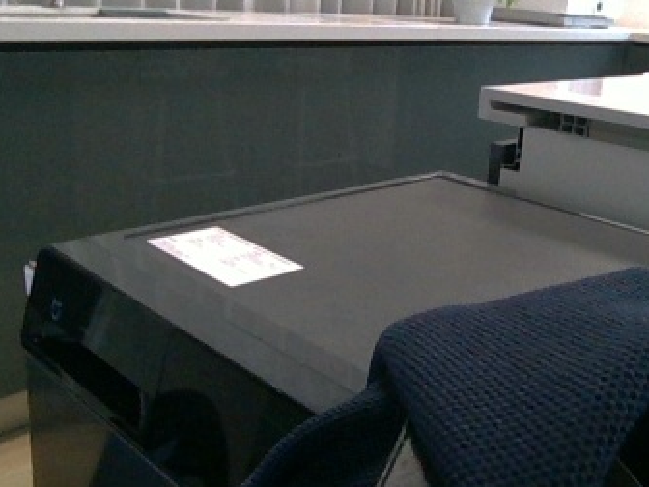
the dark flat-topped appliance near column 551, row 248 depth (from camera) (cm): 74.2
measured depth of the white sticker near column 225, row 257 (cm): 66.9
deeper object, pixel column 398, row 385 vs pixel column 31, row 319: pixel column 31, row 319
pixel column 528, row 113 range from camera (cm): 96.9
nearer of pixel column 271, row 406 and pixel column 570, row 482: pixel column 570, row 482
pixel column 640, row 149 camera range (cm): 85.9
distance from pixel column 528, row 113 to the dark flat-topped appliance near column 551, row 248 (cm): 28.9
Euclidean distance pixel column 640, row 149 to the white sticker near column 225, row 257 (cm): 50.3
